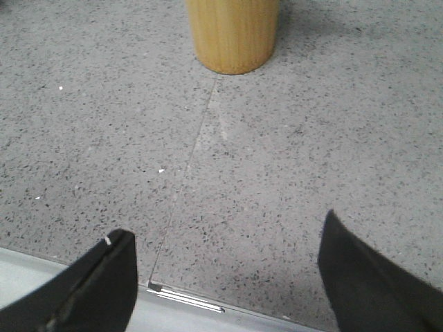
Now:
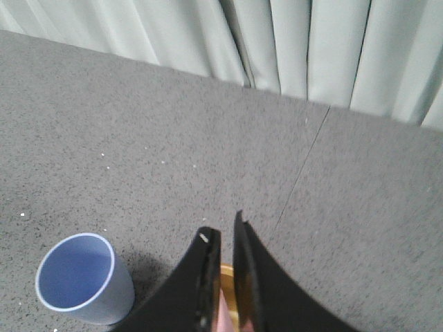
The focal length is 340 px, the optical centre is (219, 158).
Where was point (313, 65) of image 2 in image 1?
out of view
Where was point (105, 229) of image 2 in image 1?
out of view
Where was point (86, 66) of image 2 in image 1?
out of view
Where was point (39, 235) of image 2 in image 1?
out of view
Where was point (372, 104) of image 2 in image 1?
out of view
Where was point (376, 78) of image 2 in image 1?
out of view
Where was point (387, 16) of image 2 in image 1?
out of view
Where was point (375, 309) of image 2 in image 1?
out of view
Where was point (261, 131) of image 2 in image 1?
out of view
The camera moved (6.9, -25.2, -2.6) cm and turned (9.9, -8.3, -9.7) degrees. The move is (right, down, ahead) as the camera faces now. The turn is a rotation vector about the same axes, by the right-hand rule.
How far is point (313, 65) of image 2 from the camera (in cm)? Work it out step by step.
Match in image 1: out of view, so can't triangulate
Depth ≈ 53.5 cm
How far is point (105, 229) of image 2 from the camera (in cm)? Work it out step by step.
Match in image 1: out of view, so can't triangulate
Depth ≈ 48.7 cm
